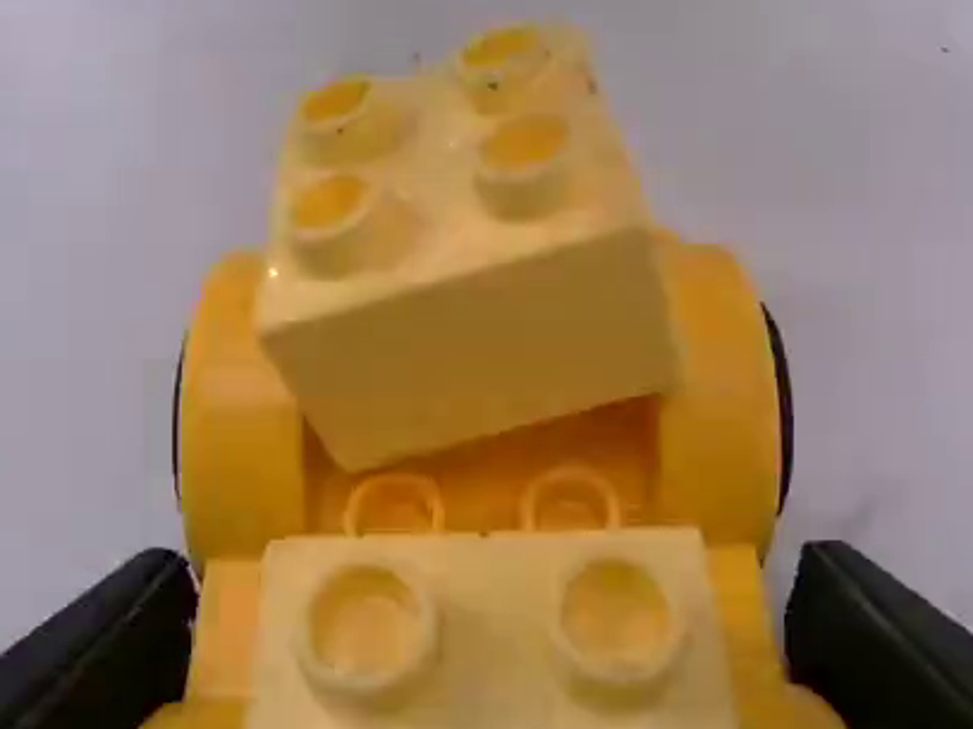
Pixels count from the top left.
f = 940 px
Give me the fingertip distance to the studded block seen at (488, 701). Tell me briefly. That's about 0.033m.
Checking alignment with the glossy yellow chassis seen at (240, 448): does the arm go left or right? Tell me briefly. It's left for the glossy yellow chassis seen at (240, 448).
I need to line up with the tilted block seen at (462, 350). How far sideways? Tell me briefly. I'd say 0.003m to the left.
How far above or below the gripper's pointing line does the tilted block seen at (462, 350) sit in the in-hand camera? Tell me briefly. About 0.033m up.
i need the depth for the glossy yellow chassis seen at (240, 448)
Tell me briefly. Looks like 0.081m.
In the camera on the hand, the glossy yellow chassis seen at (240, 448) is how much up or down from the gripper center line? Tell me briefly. A correction of 0.022m up.
